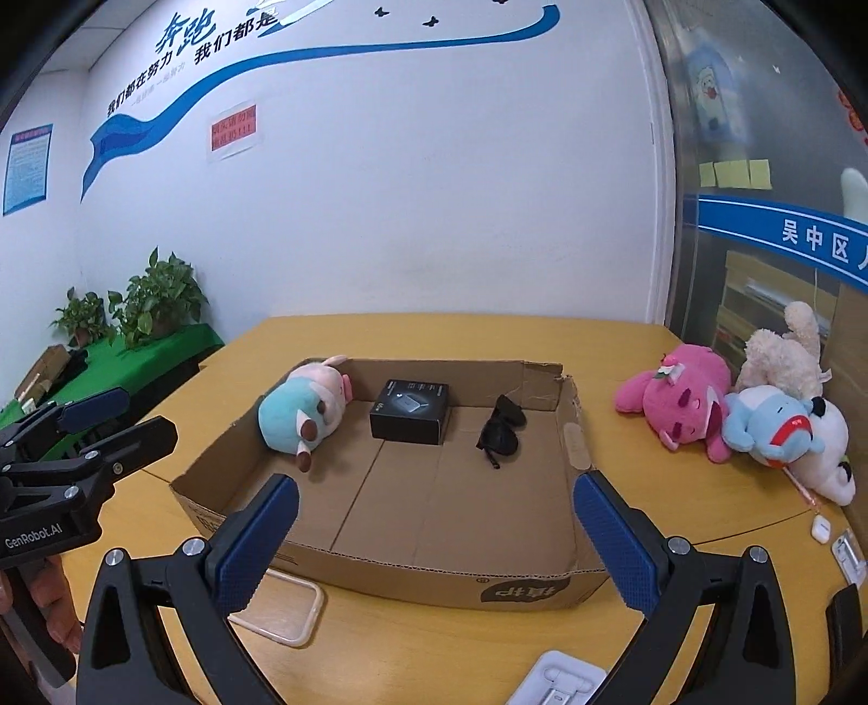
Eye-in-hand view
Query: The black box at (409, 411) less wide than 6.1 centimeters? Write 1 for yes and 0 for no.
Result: 0
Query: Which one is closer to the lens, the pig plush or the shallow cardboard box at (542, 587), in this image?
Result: the shallow cardboard box
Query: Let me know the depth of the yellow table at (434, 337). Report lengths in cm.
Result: 81.4 centimeters
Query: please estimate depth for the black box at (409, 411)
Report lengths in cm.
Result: 45.7 centimeters
